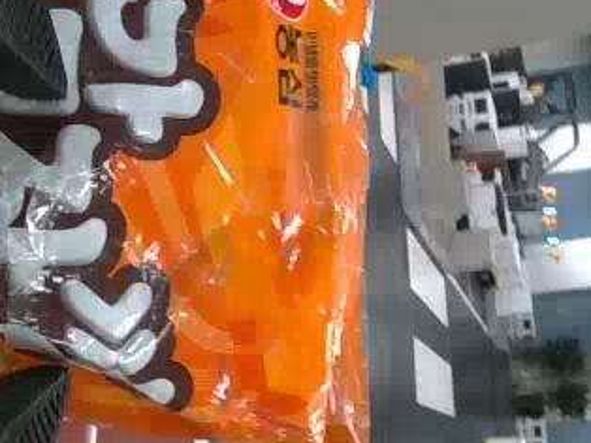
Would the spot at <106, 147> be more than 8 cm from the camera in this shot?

yes

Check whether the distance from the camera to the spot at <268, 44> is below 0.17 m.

no

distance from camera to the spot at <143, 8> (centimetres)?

Looks like 21.3 cm.

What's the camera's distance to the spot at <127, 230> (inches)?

Close to 7.9 in.

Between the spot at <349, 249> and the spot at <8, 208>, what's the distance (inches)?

Roughly 4.1 in in a straight line.

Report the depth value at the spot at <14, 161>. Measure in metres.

0.193 m, roughly.

